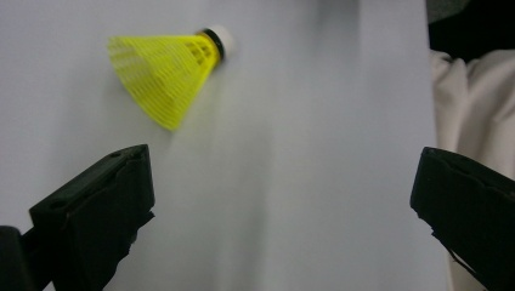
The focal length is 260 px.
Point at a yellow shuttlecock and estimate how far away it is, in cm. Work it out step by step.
Position in the image: (163, 64)
Opposite edges: (169, 36), (178, 125)
Apparent span = sqrt((178 - 169)^2 + (125 - 36)^2) = 89 px
True span: about 5.7 cm
Distance from the camera = focal length * true span / apparent span = 260 * 5.7 / 89 = 16.7 cm
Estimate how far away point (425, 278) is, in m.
0.20
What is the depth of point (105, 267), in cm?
6.5
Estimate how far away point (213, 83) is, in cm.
20.4
